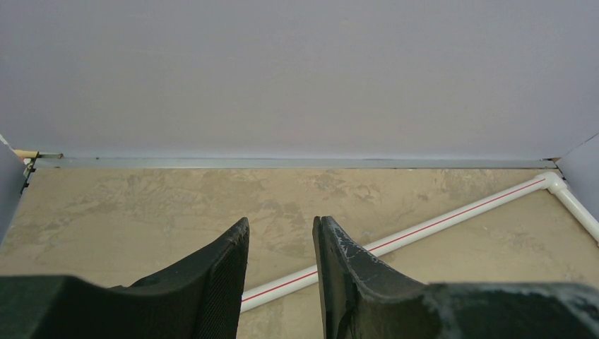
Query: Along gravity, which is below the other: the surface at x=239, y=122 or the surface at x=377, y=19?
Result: surface at x=239, y=122
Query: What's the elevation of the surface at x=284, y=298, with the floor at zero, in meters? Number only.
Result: 0.000
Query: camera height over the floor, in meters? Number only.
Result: 0.483
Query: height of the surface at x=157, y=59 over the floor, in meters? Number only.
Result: 0.203
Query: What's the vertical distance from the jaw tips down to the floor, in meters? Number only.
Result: 0.347
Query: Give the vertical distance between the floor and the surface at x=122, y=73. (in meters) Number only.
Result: 0.175
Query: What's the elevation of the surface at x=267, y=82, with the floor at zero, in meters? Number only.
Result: 0.174
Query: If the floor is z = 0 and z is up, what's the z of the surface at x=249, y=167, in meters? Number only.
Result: 0.000
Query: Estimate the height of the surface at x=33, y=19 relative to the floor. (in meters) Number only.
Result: 0.244
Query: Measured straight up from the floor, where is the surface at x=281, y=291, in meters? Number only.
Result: 0.019
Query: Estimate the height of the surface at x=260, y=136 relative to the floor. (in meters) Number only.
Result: 0.050
